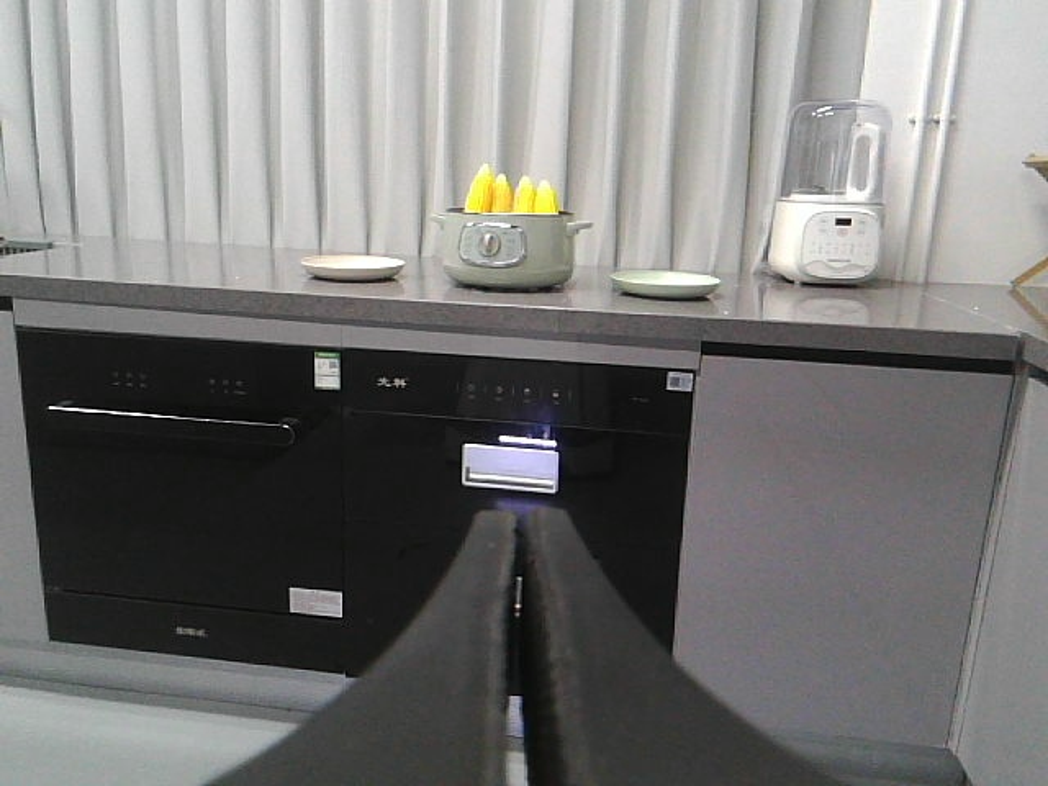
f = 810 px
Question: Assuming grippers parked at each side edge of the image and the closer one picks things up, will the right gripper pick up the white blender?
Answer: yes

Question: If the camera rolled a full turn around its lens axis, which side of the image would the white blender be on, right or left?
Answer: right

